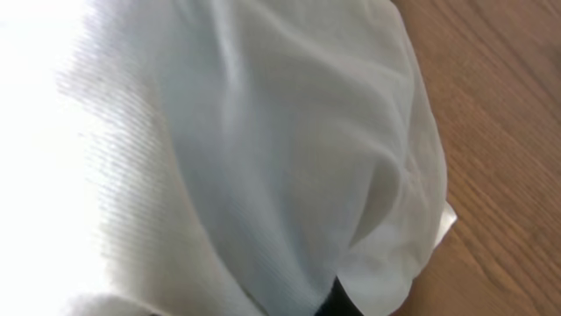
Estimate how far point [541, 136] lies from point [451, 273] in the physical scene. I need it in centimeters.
approx. 18.3 cm
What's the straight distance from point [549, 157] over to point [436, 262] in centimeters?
approx. 17.7 cm
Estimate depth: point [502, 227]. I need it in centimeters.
approx. 30.3 cm
